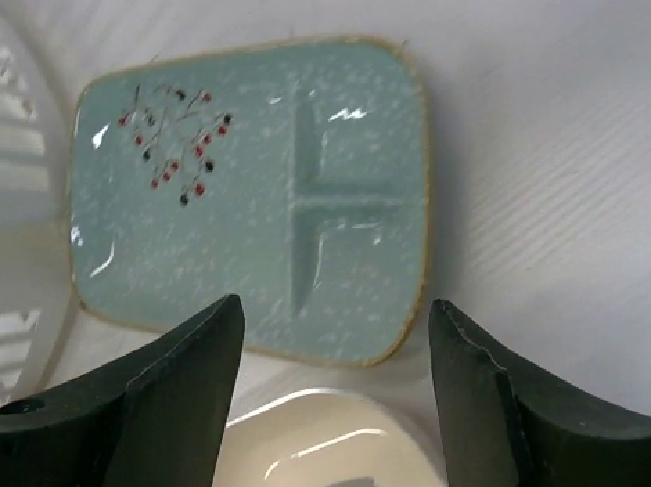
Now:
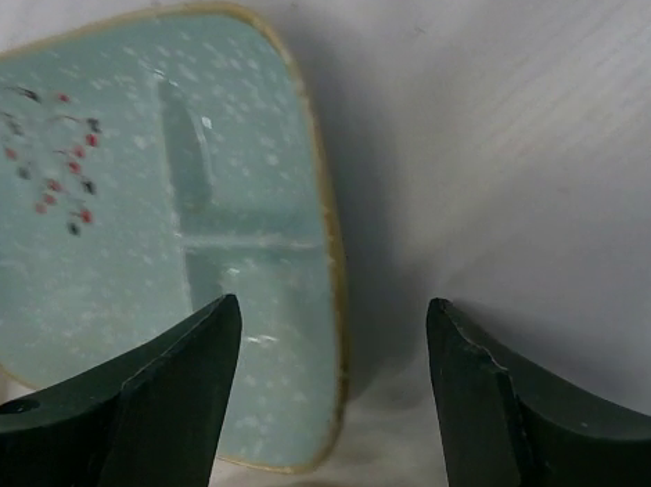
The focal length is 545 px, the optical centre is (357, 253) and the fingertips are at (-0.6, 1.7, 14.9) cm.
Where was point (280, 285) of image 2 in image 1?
[366, 238]
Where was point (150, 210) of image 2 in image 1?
[263, 183]
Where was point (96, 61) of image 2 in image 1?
[251, 71]
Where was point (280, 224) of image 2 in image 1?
[377, 189]
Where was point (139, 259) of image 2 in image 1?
[244, 221]
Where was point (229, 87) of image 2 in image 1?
[351, 96]
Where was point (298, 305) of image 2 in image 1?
[380, 252]
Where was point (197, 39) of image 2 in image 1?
[341, 60]
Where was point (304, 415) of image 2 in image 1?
[377, 328]
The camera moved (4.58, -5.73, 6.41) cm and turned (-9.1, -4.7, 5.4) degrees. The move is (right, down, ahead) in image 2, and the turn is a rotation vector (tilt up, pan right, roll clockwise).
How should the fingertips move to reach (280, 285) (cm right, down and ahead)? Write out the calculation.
In image 1: (366, 238)
Lens distortion: small
Corrected for the turn = (366, 238) rotated by (9.1, 4.7, -5.4) degrees = (406, 147)
Parallax in y = 147 − 285 = -138 px
Pixels from centre = 147 − 253 = -106 px
Depth = (focal length × move down − pixels from centre × move ahead) / parallax = (545 × (-5.73) − (-106) × 6.41) / (-138) = (-3122.85 − (-679.46)) / (-138) = -2443.39 / (-138) = 17.7 cm
Right of the camera = (x − centre x) × depth / focal length = (280 − 357) × 17.7 / 545 = -2.5 cm
Down from the camera = (y − centre y) × depth / focal length = (285 − 253) × 17.7 / 545 = 1.0 cm
Offset = (right, down, depth) − fingertips = (-2.5, 1.0, 17.7) − (-0.6, 1.7, 14.9) = (-1.9, -0.7, 2.8) cm
Between the fingers? no
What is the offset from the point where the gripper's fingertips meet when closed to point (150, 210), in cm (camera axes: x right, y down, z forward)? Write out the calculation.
In image 1: (263, 183)
Lens distortion: small
Corrected for the turn = (263, 183) rotated by (9.1, 4.7, -5.4) degrees = (296, 101)
Parallax in x = 296 − 150 = 146 px
Pixels from centre = 296 − 357 = -61 px
Depth = (focal length × move right − pixels from centre × move ahead) / parallax = (545 × 4.58 − (-61) × 6.41) / 146 = (2496.1 − (-391.01)) / 146 = 2887.11 / 146 = 19.8 cm
Right of the camera = (x − centre x) × depth / focal length = (150 − 357) × 19.8 / 545 = -7.5 cm
Down from the camera = (y − centre y) × depth / focal length = (210 − 253) × 19.8 / 545 = -1.6 cm
Offset = (right, down, depth) − fingertips = (-7.5, -1.6, 19.8) − (-0.6, 1.7, 14.9) = (-6.9, -3.3, 4.9) cm
Between the fingers? no
